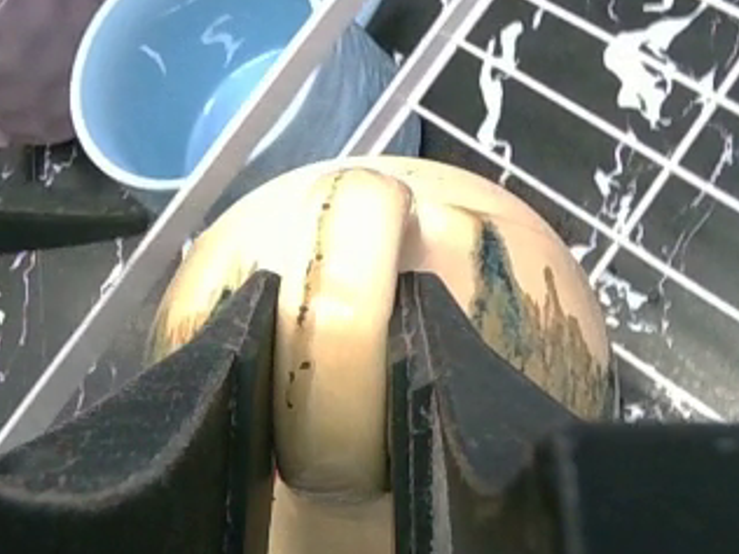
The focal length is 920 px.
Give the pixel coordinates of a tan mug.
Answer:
(543, 281)

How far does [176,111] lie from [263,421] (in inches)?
11.13

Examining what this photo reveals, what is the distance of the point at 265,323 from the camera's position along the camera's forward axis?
121mm

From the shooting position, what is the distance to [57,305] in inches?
15.26

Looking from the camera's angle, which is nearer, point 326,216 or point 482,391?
point 482,391

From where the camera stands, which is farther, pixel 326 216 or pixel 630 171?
pixel 630 171

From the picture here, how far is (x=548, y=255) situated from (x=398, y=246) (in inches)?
1.85

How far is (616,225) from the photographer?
12.39 inches

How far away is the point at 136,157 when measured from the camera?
316mm

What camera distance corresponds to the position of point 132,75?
321mm

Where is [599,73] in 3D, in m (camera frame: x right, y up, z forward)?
(0.085, 0.075, 0.330)

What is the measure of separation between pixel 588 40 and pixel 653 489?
32.4 centimetres

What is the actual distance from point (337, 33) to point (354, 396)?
0.492ft

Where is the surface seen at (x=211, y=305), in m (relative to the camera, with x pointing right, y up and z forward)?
(-0.028, -0.005, 0.165)

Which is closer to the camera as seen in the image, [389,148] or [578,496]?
[578,496]

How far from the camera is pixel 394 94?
0.961 ft

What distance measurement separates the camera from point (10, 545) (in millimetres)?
37

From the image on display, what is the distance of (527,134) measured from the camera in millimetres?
334
